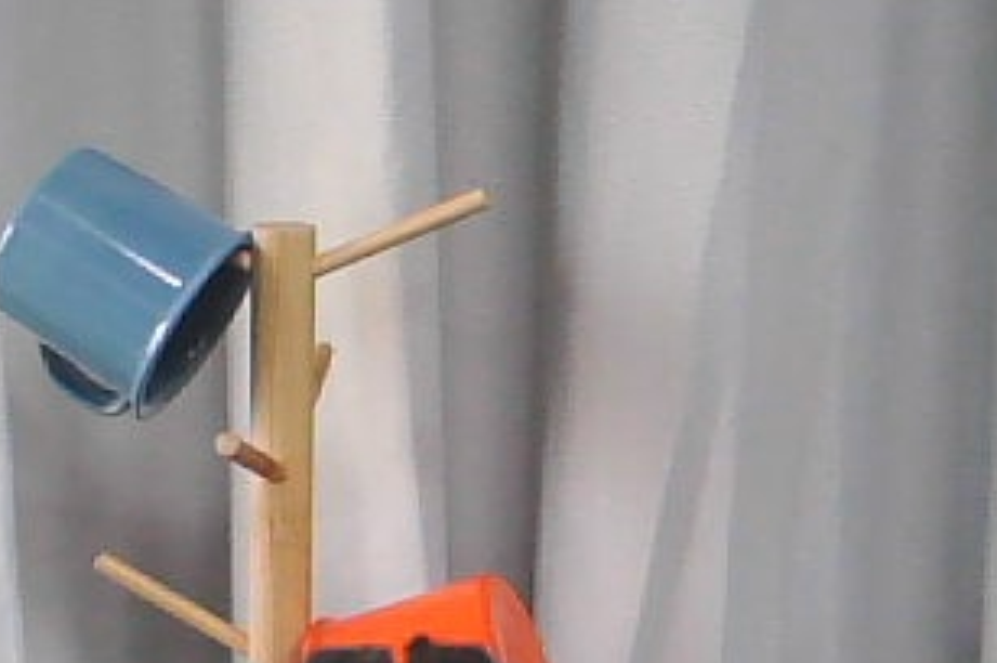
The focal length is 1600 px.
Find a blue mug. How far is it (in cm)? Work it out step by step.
Pixel: (125, 274)
Endpoints: (9, 230), (213, 345)
Size in pixels = √((213 − 9)² + (345 − 230)²) = 234 px
True size ≈ 8.1 cm
Depth = focal length × true size / size in pixels = 1600 × 8.1 / 234 = 55.4 cm
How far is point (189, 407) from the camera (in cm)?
70.0
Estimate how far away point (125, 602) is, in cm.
74.2
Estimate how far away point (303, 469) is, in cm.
55.9
